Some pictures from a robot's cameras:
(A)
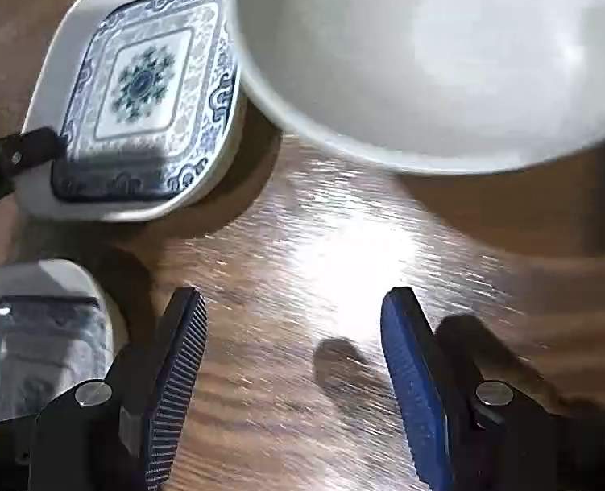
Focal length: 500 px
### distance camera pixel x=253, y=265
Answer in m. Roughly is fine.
Depth: 0.18 metres.

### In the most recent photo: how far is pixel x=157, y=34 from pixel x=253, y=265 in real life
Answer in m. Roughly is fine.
0.14 metres or so.

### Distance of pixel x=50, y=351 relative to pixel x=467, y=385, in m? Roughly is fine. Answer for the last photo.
Close to 0.20 metres.

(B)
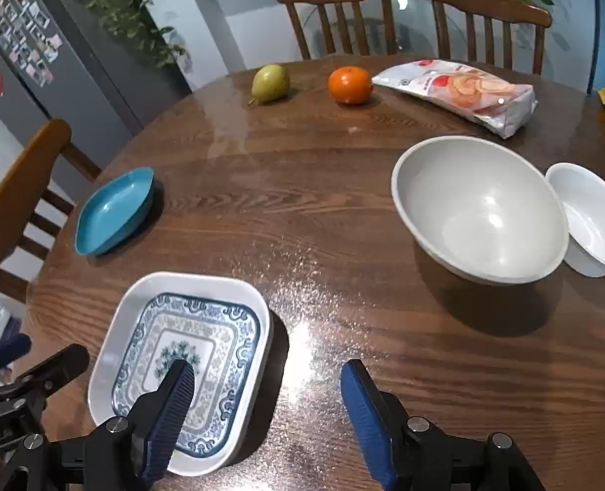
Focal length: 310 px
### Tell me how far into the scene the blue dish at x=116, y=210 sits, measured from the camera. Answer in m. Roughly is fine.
Around 0.37 metres.

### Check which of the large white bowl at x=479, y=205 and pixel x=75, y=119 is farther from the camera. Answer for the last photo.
Pixel x=75, y=119 is deeper.

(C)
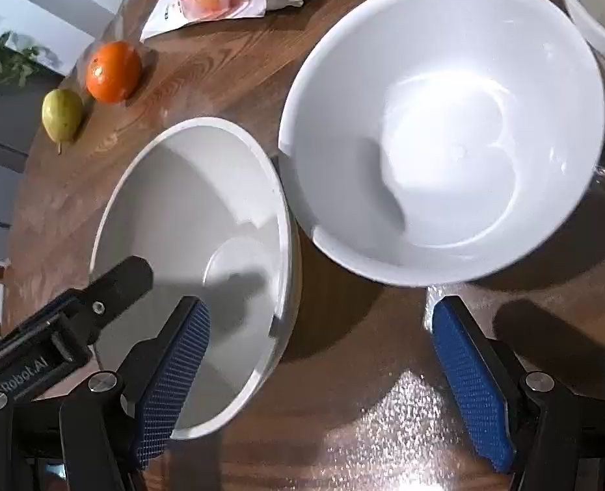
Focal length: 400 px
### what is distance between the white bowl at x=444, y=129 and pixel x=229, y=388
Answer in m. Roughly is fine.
Close to 0.15 metres.

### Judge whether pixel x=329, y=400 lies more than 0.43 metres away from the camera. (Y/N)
N

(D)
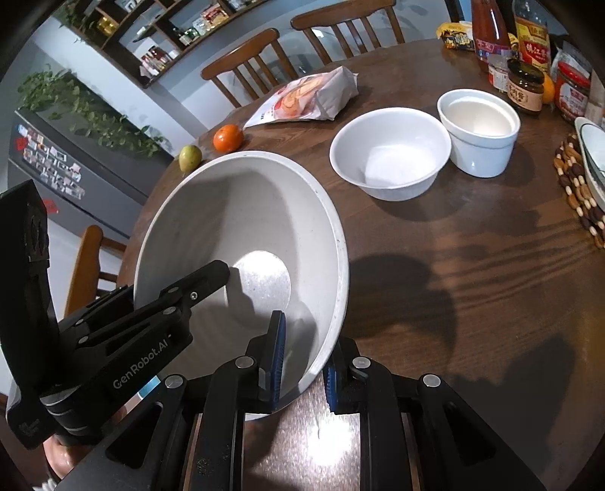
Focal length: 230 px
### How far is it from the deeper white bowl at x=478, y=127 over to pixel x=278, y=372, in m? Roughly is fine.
That's roughly 0.29 metres.

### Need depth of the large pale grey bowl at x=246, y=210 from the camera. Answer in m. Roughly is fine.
I'd estimate 0.15 metres.

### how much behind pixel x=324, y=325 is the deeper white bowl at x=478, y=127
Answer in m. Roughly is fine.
I'd say 0.07 metres.

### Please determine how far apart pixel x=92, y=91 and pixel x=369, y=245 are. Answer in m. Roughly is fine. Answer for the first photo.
About 0.18 metres.

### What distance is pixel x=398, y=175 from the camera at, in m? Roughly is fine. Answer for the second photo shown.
Looks like 0.22 metres.

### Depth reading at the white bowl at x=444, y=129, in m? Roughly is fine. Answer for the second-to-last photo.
About 0.16 metres from the camera.

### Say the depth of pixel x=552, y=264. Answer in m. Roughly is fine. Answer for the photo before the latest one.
0.13 metres, roughly.

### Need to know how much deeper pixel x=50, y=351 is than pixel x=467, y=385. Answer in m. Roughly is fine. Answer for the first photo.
Around 0.13 metres deeper.

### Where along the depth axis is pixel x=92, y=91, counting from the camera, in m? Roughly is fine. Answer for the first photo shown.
I'd estimate 0.24 metres.

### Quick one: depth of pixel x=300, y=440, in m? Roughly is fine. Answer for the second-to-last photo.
0.18 metres.

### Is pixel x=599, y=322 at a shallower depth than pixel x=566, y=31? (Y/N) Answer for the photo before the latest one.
N

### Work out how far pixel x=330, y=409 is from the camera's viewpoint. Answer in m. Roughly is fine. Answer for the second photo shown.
The camera is 0.18 metres from pixel x=330, y=409.

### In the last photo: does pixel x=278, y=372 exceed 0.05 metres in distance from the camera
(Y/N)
Y

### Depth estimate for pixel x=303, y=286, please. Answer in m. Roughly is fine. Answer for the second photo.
I'd say 0.24 metres.

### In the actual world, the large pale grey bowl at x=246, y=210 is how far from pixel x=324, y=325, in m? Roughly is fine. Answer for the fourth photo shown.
Around 0.09 metres, point to point.

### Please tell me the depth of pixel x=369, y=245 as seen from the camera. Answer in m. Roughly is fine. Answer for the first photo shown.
That's 0.16 metres.

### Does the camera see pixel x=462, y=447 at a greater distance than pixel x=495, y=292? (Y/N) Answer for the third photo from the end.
N

